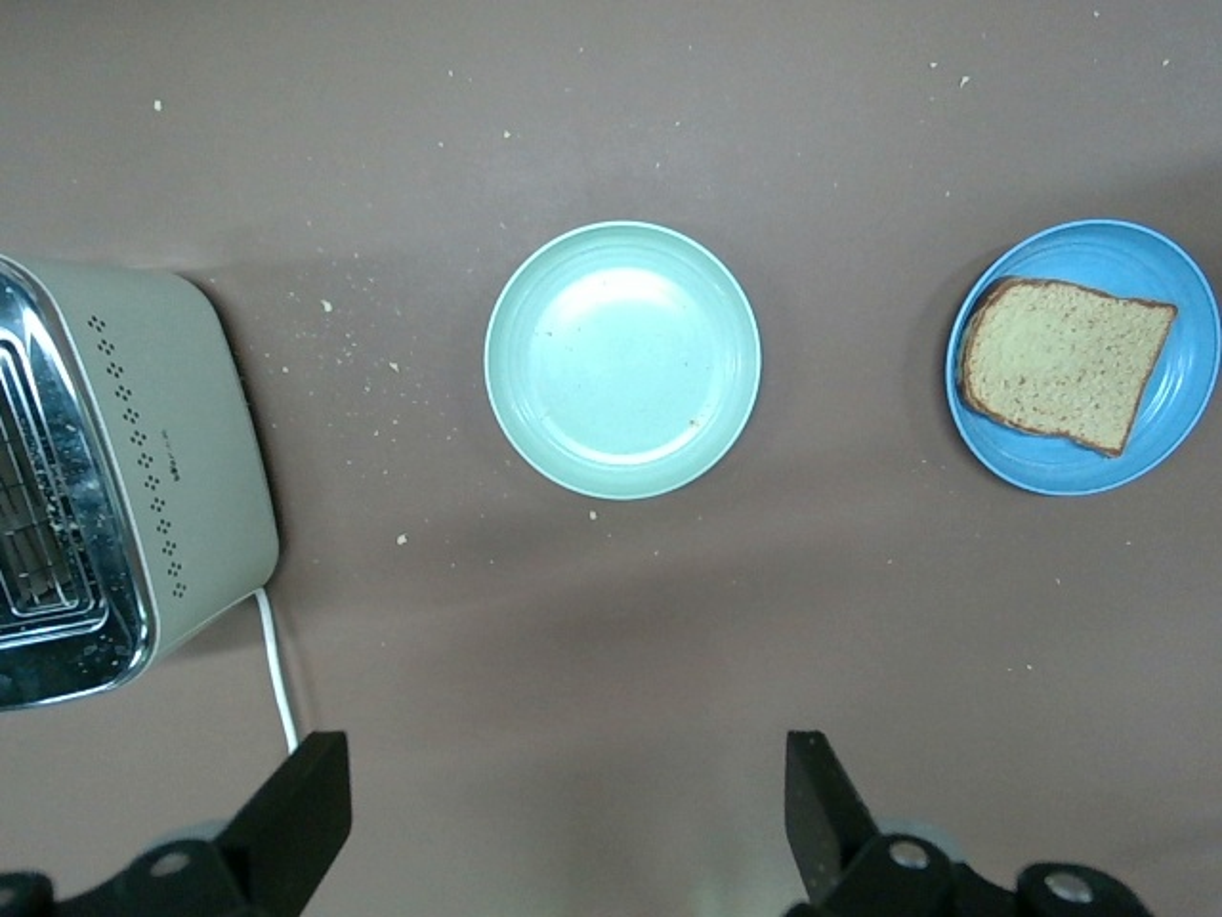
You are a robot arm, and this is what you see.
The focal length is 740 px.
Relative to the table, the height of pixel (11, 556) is 18.1 cm.
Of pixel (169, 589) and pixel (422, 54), pixel (169, 589) is higher.
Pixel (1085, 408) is 2.2 cm above the table.
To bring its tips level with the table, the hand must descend 40.7 cm.
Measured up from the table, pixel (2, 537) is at 18.1 cm.
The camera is 55.7 cm above the table.
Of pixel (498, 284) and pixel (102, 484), pixel (498, 284) is lower.
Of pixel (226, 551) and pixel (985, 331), pixel (985, 331) is lower.
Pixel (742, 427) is 1.8 cm above the table.
